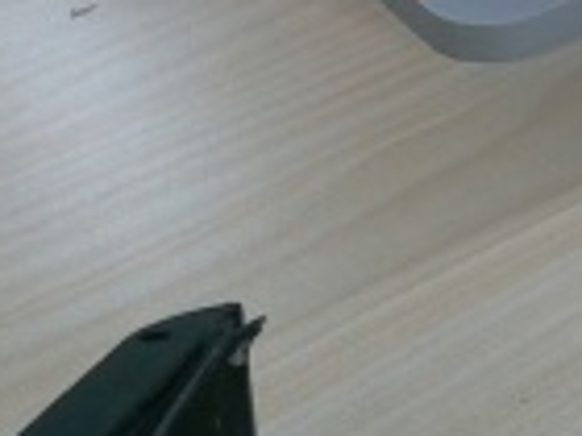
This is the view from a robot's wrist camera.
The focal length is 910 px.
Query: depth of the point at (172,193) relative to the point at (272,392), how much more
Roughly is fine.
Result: about 53 mm
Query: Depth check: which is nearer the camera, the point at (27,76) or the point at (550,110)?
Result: the point at (550,110)
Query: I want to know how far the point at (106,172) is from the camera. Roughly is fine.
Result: about 244 mm
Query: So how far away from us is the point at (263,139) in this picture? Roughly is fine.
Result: about 242 mm
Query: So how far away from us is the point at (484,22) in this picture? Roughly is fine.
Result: about 248 mm
